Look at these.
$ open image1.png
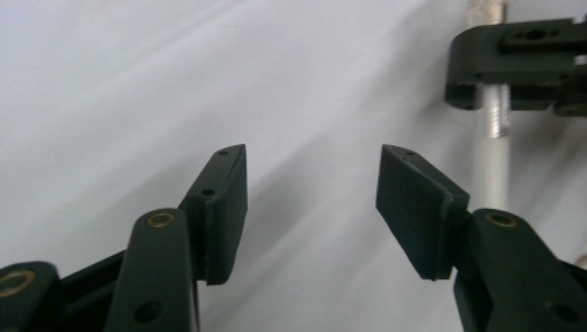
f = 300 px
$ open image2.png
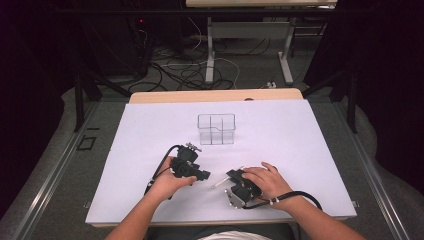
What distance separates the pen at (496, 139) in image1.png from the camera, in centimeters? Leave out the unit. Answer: 11.7
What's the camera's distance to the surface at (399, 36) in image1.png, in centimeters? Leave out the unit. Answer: 17.7
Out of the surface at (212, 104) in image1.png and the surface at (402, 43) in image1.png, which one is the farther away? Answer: surface at (402, 43) in image1.png
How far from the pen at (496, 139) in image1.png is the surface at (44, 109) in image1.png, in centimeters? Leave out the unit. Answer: 18.4
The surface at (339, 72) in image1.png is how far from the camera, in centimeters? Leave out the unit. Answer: 16.2
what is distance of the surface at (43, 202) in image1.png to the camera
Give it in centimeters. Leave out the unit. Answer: 11.8
